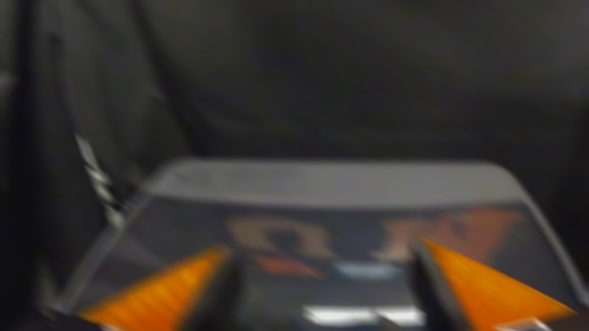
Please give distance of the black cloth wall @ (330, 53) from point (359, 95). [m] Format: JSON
{"estimate_m": 0.101}
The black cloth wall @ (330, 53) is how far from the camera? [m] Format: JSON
{"estimate_m": 0.583}
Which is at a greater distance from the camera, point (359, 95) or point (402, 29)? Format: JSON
{"estimate": "point (359, 95)"}
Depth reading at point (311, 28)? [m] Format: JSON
{"estimate_m": 0.563}
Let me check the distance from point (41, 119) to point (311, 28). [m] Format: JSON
{"estimate_m": 0.573}
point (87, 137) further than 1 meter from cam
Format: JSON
{"estimate": false}
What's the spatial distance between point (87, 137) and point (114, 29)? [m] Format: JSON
{"estimate_m": 0.266}
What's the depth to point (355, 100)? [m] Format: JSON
{"estimate_m": 0.623}
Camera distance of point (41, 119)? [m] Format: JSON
{"estimate_m": 0.574}
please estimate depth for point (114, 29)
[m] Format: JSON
{"estimate_m": 0.609}
